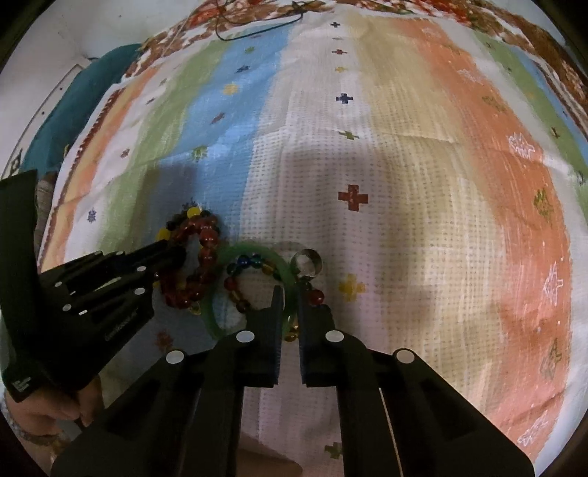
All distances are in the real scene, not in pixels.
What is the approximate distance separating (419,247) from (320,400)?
111 mm

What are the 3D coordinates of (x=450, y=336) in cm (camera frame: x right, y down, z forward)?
(9.4, 5.8, 10.3)

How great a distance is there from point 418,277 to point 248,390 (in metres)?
0.13

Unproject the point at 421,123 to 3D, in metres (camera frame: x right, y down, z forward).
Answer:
(0.108, -0.099, 0.150)

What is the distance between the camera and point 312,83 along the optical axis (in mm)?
196

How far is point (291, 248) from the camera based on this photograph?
0.473ft

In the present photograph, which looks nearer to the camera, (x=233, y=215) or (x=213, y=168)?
(x=233, y=215)

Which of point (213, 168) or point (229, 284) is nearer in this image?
point (229, 284)

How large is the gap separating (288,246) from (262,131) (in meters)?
0.11

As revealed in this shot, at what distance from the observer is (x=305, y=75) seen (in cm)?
20.4

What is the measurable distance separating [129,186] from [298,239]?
0.23 m

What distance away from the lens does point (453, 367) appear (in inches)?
3.74

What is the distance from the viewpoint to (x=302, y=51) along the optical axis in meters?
0.23

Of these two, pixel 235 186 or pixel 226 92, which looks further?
pixel 226 92

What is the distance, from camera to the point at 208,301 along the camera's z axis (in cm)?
14.7

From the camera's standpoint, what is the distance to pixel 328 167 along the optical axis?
154mm

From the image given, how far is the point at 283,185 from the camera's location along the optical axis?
0.16 metres

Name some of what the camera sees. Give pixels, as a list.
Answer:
- translucent green bangle (221, 257)
